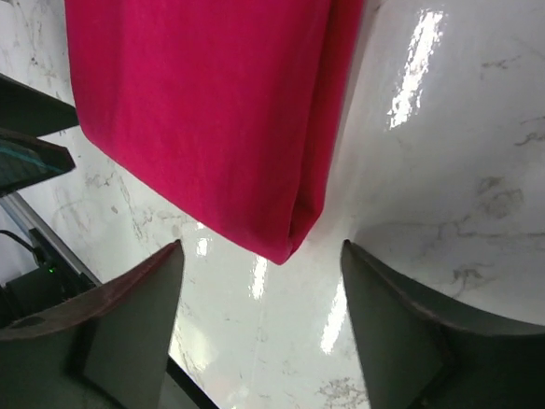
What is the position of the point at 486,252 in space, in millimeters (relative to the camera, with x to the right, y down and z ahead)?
(68, 15, 117)

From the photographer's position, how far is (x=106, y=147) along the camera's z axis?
0.673ft

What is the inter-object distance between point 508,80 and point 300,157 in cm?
6.6

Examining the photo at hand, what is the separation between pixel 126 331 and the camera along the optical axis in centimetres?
8.8

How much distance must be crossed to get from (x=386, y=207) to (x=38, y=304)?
19.15 inches

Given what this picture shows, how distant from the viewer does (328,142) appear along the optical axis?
0.443 ft

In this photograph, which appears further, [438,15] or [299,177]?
[299,177]

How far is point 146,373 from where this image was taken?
0.333 feet

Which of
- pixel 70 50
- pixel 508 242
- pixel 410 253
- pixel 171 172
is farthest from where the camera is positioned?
pixel 70 50

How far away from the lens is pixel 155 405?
4.33 inches

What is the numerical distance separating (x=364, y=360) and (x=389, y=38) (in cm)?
10.2

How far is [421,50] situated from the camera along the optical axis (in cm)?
10.8

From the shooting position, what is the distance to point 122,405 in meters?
0.085

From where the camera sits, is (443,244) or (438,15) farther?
(443,244)

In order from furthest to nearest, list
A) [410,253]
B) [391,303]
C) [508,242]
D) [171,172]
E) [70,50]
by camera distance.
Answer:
[70,50], [171,172], [410,253], [508,242], [391,303]

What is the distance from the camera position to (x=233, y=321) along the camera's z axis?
0.797 feet

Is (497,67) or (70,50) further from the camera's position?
(70,50)

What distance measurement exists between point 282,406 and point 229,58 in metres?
0.220

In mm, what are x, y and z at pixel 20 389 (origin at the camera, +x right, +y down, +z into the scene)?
(-39, 28, 55)

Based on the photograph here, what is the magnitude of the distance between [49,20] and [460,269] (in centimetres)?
30.5

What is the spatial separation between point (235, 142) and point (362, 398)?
0.471ft

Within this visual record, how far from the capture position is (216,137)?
0.471ft

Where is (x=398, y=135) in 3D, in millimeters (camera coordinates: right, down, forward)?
(42, -23, 122)
